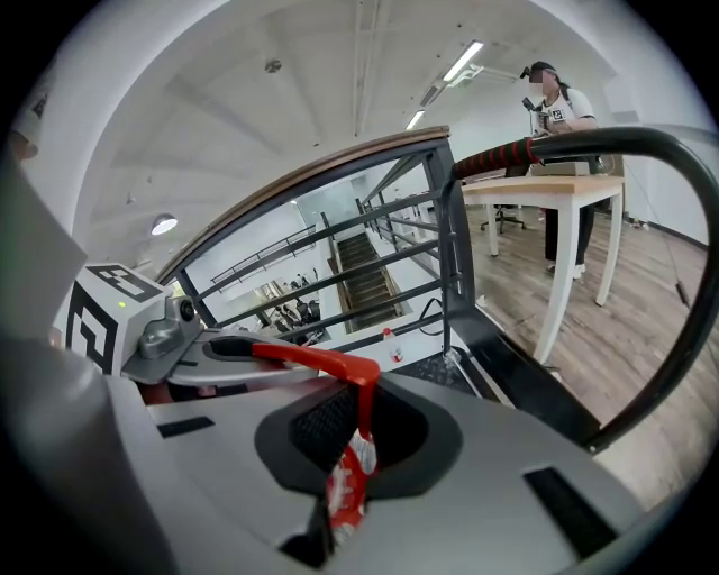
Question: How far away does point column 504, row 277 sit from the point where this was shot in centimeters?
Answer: 117.6

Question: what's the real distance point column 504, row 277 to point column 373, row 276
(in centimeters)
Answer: 443.7

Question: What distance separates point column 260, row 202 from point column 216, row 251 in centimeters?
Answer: 804.4

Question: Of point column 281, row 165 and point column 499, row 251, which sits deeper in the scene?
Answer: point column 499, row 251

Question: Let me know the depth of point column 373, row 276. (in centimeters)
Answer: 552.7

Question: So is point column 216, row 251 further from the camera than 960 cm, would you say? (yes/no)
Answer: no

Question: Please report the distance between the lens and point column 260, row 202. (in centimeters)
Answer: 51.2

